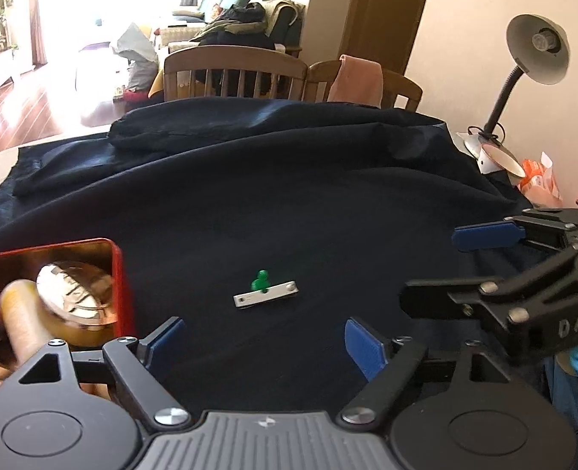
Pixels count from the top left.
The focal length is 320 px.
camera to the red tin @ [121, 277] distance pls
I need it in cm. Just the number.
21.2
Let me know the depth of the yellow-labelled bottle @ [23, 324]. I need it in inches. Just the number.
6.4
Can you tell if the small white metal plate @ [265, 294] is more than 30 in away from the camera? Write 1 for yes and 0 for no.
0
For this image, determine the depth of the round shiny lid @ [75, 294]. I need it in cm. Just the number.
19.1
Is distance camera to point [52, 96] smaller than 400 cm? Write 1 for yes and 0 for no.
1
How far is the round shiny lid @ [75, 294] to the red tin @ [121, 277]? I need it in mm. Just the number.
39
